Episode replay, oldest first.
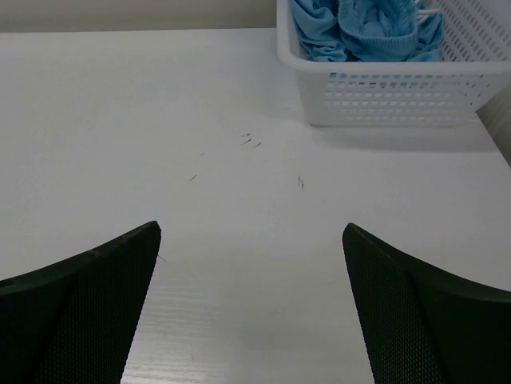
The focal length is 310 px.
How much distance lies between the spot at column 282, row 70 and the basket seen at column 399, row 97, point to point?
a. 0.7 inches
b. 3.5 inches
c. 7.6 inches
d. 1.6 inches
c.
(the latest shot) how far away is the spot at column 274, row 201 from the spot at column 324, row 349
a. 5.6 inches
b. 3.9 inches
a.
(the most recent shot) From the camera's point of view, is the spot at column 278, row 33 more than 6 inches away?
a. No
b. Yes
b.
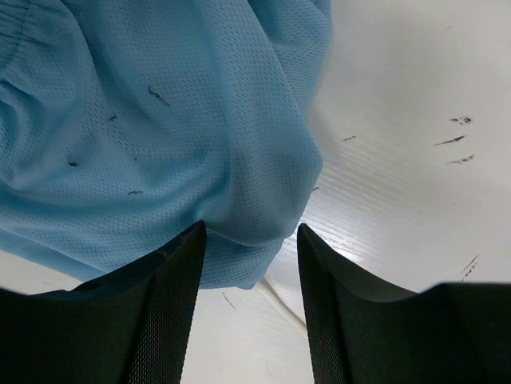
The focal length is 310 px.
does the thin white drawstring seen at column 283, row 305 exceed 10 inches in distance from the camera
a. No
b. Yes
a.
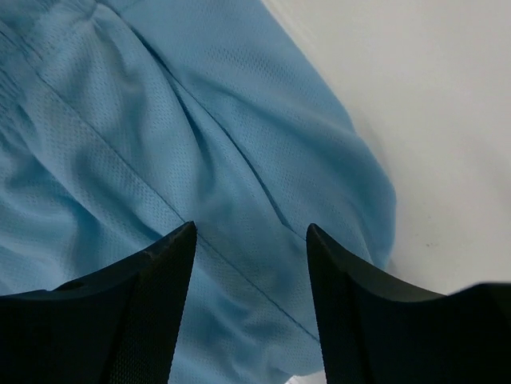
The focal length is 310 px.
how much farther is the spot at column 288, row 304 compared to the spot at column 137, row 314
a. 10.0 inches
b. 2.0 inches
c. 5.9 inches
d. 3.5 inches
d.
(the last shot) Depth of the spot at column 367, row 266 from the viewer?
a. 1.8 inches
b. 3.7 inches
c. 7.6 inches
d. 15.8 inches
b.
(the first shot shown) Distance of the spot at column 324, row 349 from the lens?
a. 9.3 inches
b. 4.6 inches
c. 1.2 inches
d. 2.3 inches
a.
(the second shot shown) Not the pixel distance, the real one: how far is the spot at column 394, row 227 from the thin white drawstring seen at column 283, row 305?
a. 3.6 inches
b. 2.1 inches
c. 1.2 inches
a.
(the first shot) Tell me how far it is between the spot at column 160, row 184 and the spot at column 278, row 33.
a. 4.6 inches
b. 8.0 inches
b.
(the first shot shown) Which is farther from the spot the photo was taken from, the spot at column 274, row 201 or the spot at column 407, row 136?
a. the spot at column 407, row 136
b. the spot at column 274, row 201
a.
